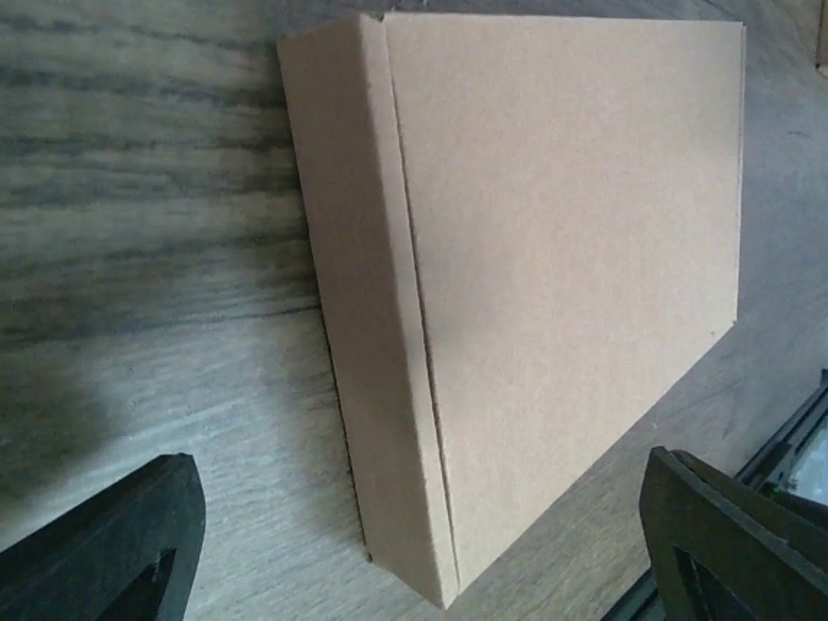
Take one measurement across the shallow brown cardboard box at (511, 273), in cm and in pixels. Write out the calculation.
Physical span ≈ 12.9 cm
Endpoints: (511, 18), (511, 542)
Apparent span = 542 - 18 = 524 px
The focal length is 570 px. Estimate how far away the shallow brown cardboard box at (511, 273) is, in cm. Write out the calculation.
Depth = focal length × physical span / apparent span = 570 × 12.9 / 524 = 14.0 cm
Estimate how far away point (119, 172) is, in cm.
10.1
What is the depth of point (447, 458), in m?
0.125
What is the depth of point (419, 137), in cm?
10.8
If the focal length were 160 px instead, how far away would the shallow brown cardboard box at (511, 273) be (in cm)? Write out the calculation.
Depth = focal length × physical span / apparent span = 160 × 12.9 / 524 = 3.9 cm
